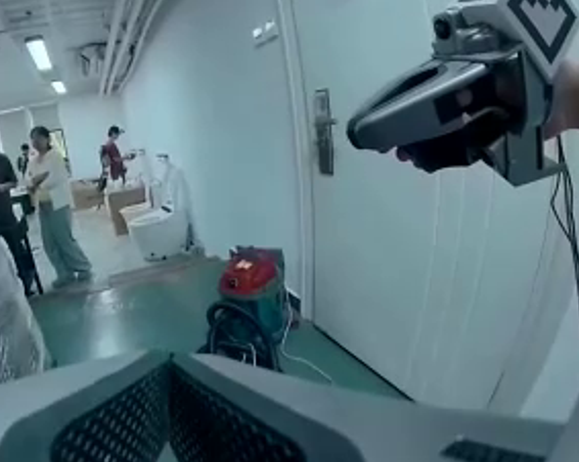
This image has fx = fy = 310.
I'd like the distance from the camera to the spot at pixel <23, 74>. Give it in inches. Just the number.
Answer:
112.3
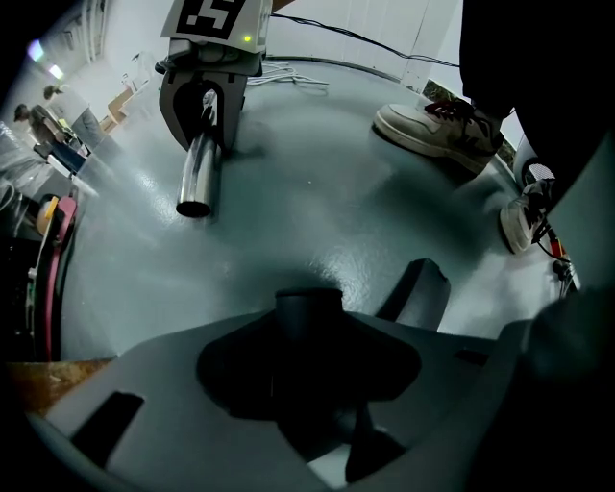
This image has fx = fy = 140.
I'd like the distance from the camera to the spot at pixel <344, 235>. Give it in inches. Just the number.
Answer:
5.2
